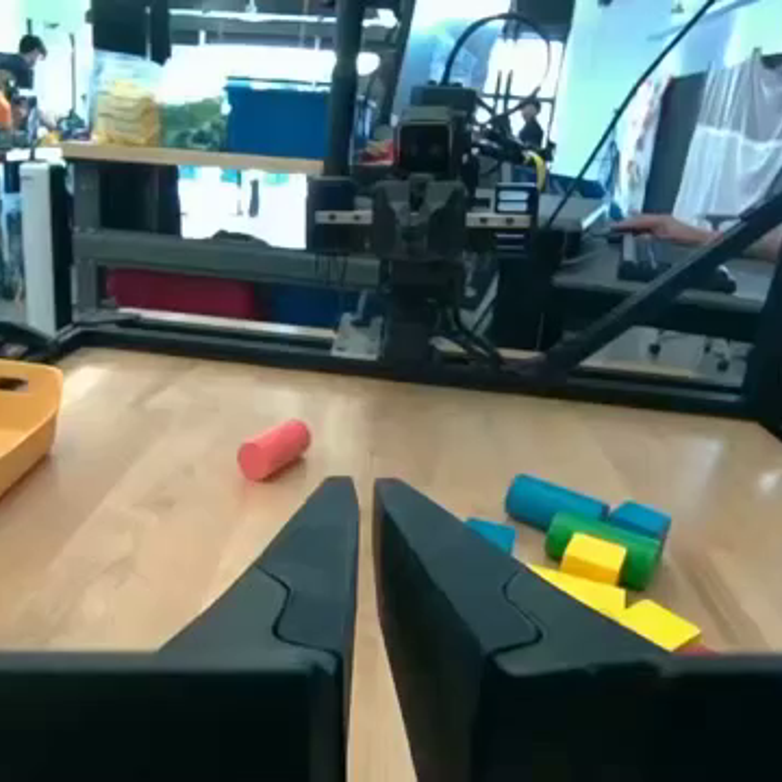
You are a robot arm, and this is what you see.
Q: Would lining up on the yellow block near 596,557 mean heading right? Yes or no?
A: Yes.
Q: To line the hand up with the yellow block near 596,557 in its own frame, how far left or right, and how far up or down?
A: Right by 0.157 metres, down by 0.161 metres.
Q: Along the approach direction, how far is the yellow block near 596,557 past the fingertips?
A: 0.241 metres.
